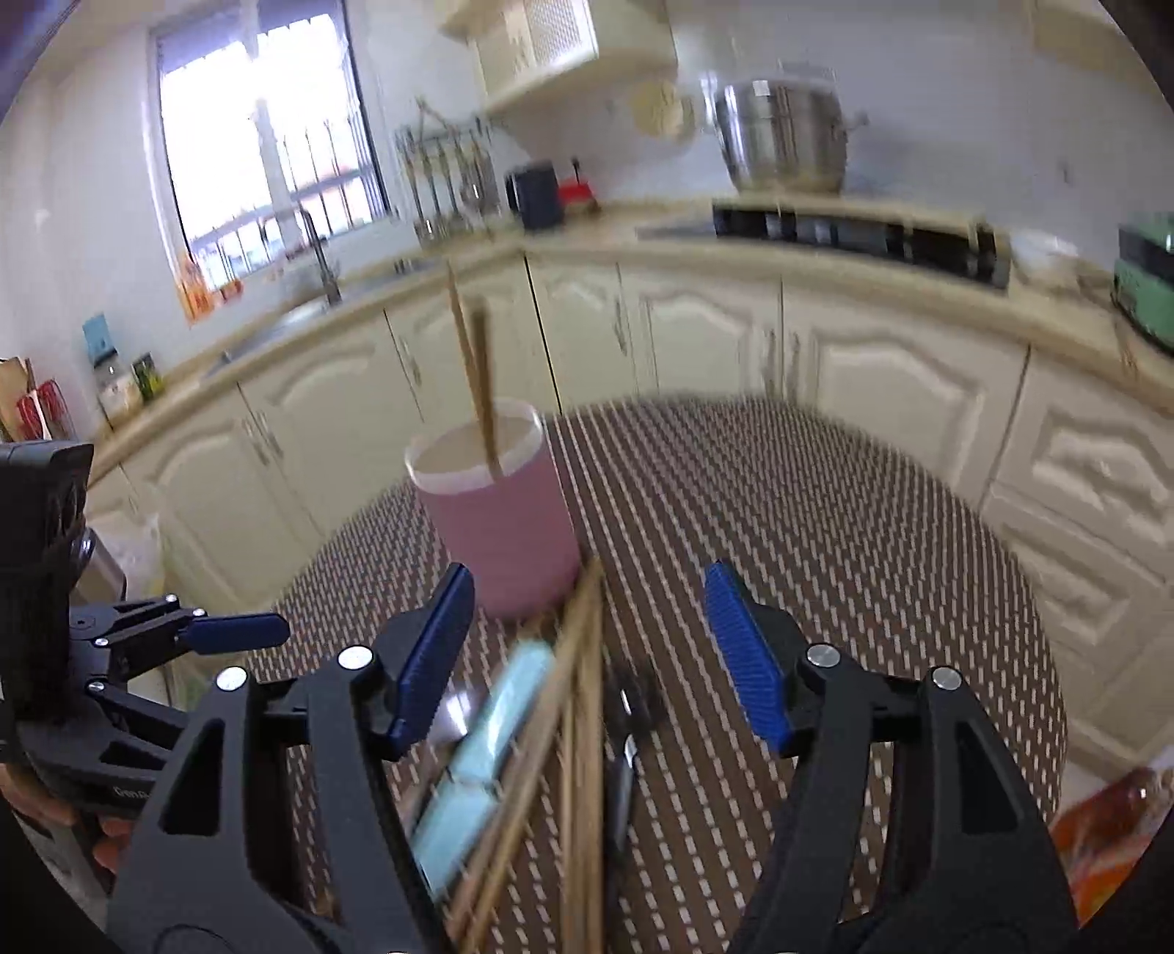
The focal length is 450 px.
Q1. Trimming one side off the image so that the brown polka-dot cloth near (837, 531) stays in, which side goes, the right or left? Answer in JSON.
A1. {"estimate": "left"}

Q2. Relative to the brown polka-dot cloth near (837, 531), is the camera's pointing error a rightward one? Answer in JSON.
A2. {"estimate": "no"}

